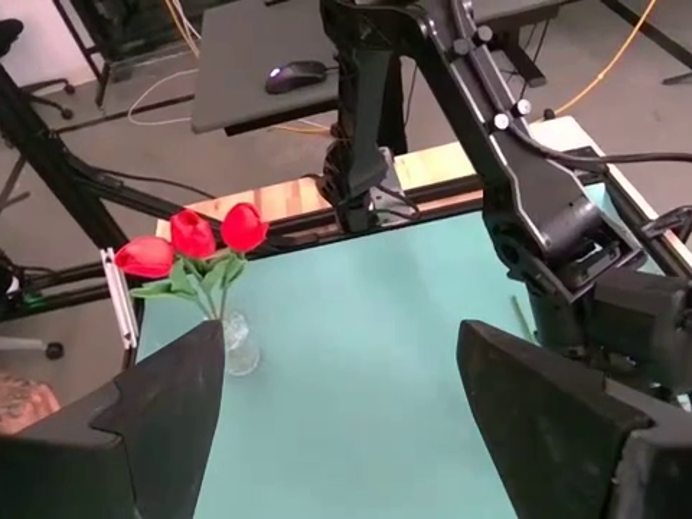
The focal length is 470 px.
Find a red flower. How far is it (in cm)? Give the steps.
Location: (245, 229)
Opposite edges: (228, 213), (260, 244)
Apparent size = √((260 − 228)² + (244 − 213)²) = 45 px
Real size ≈ 3.5 cm
Depth = focal length × real size ÷ apparent size = 470 × 3.5 ÷ 45 = 36.6 cm
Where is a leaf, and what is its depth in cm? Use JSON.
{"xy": [180, 287], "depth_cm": 43.4}
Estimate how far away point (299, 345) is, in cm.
63.8
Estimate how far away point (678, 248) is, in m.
0.59
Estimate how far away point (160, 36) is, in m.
3.34
